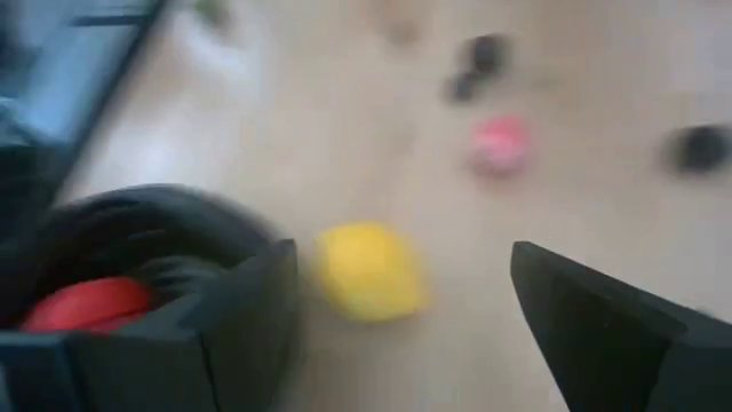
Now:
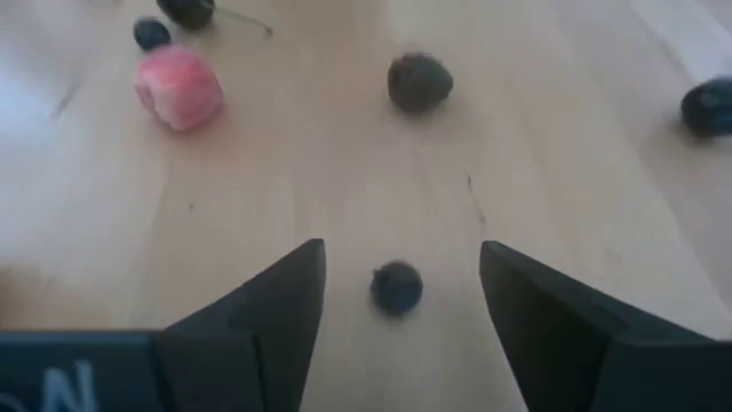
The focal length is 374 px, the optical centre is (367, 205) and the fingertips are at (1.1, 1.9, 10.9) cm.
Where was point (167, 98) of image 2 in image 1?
[502, 156]
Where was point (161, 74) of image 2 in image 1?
[499, 139]
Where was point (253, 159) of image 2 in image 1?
[552, 203]
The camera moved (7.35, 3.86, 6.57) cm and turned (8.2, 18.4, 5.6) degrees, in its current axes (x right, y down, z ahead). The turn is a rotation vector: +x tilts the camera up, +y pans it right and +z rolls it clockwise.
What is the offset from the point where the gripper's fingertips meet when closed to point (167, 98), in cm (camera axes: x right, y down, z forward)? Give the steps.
In image 1: (502, 156)
Lens distortion: small
Without the rotation = (502, 156) rotated by (-8.2, -18.4, -5.6) degrees = (373, 205)
Disparity in x = 373 - 167 = 206 px
Pixels from centre = 373 - 367 = 6 px
Depth = (focal length * move right - pixels from centre * move ahead) / disparity = (374 * 7.35 - 6 * 6.57) / 206 = (2748.9 - 39.42) / 206 = 2709.48 / 206 = 13.2 cm
Right of the camera = (x - centre x) * depth / focal length = (167 - 367) * 13.2 / 374 = -7.1 cm
Down from the camera = (y - centre y) * depth / focal length = (98 - 205) * 13.2 / 374 = -3.8 cm
From the fingertips = (right, down, depth) - fingertips = (-7.1, -3.8, 13.2) - (1.1, 1.9, 10.9) = (-8.2, -5.7, 2.3) cm
Is that point where the fingertips would close? no
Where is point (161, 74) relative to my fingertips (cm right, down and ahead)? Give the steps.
In image 1: (499, 139)
Lens distortion: small
Without the rotation = (499, 139) rotated by (-8.2, -18.4, -5.6) degrees = (369, 190)
Disparity in x = 369 - 161 = 208 px
Pixels from centre = 369 - 367 = 2 px
Depth = (focal length * move right - pixels from centre * move ahead) / disparity = (374 * 7.35 - 2 * 6.57) / 208 = (2748.9 - 13.14) / 208 = 2735.76 / 208 = 13.2 cm
Right of the camera: about -7.4 cm
Down from the camera: about -4.7 cm
From the fingertips = (right, down, depth) - fingertips = (-7.4, -4.7, 13.2) - (1.1, 1.9, 10.9) = (-8.5, -6.6, 2.3) cm
Is that point where the fingertips would close? no
